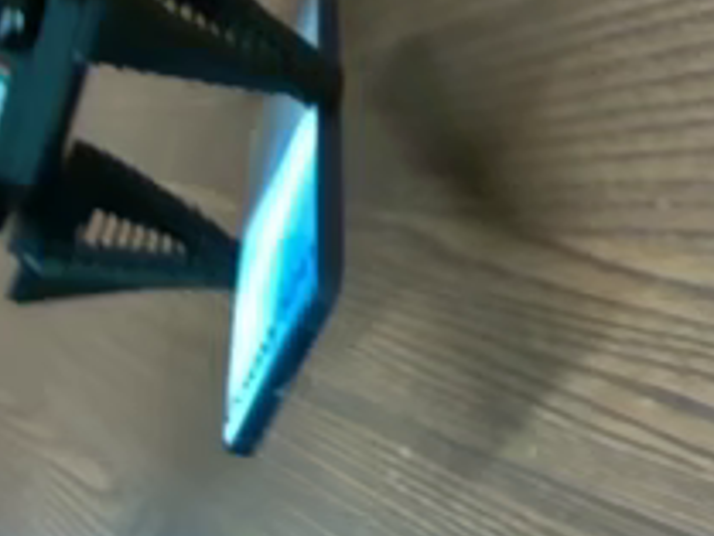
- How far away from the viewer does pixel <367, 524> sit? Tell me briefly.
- Close to 417 mm.
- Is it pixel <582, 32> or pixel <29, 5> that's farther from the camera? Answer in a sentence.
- The farther one is pixel <582, 32>.
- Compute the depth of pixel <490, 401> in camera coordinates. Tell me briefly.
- 369 mm or so.
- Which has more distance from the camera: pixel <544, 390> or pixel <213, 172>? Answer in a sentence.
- Pixel <213, 172> is further away.
